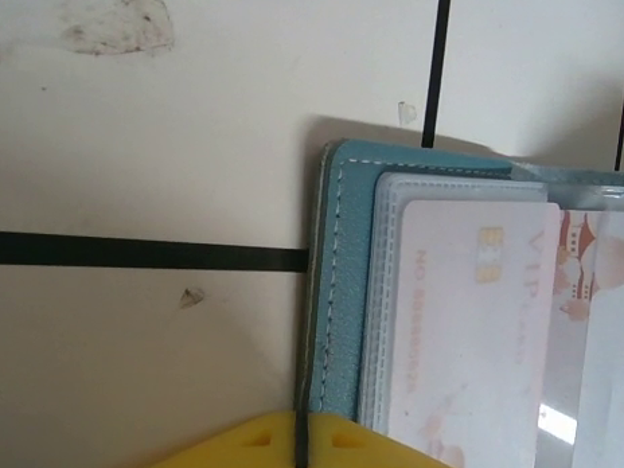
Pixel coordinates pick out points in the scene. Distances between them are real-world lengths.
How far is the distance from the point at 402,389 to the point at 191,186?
0.05m

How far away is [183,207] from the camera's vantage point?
3.02 inches

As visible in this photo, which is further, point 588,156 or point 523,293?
point 588,156

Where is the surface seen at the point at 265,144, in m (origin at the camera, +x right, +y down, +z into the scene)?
(-0.007, -0.014, 0.085)

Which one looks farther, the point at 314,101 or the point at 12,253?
the point at 314,101

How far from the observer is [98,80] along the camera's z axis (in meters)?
0.07

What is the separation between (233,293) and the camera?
8.4 centimetres

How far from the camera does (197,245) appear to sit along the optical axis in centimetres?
7.9

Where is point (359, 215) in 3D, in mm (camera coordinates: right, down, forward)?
(8, -3, 91)

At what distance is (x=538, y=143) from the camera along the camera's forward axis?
0.467 ft

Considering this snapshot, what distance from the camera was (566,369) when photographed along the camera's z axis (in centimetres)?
12.6

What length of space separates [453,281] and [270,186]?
40 mm

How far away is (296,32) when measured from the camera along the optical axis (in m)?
0.09

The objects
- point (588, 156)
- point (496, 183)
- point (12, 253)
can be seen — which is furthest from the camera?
point (588, 156)

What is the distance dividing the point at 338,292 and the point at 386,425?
0.088ft

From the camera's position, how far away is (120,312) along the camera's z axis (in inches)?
2.83

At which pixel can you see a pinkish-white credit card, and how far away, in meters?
(471,326), 0.105 meters

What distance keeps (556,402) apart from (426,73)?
3.24 inches
